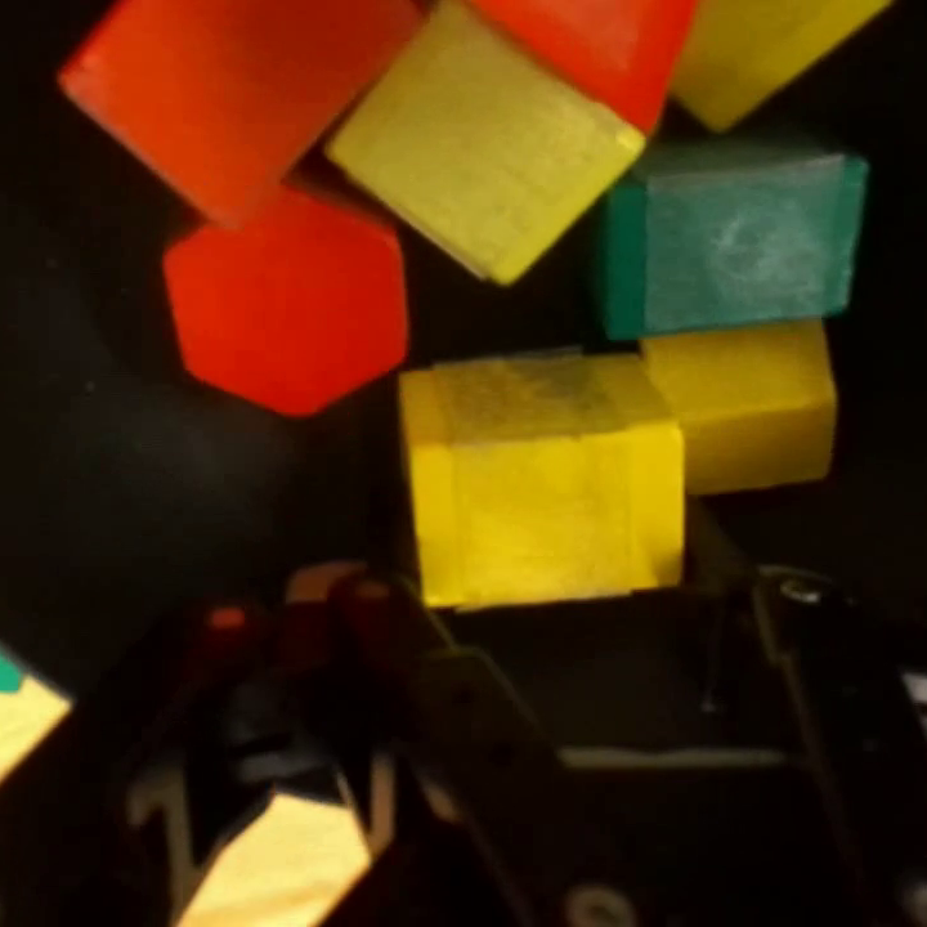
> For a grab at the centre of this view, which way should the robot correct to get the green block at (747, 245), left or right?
right
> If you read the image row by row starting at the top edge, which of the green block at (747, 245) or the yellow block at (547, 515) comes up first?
the green block
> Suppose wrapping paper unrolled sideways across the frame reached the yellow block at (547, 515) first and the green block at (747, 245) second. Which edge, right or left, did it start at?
left
